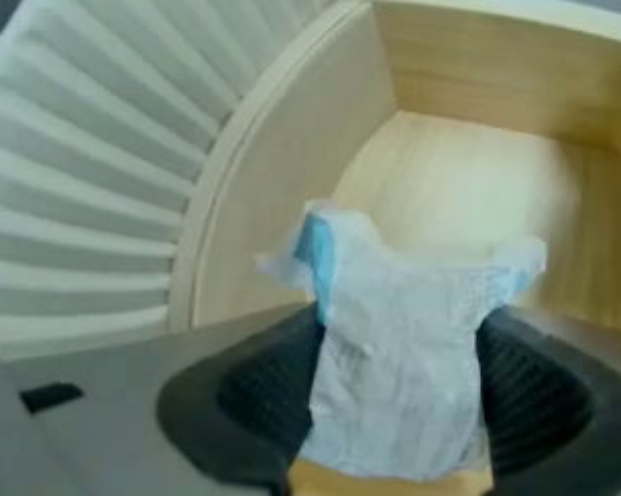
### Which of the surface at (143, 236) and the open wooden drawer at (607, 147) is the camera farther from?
the open wooden drawer at (607, 147)

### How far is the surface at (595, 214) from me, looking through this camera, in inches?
roughly 5.4 in

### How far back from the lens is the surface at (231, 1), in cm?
roughly 7.7 cm

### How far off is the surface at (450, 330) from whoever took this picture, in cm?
roughly 8.3 cm

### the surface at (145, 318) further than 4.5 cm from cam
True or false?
true

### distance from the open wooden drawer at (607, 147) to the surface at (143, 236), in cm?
roughly 24.6 cm

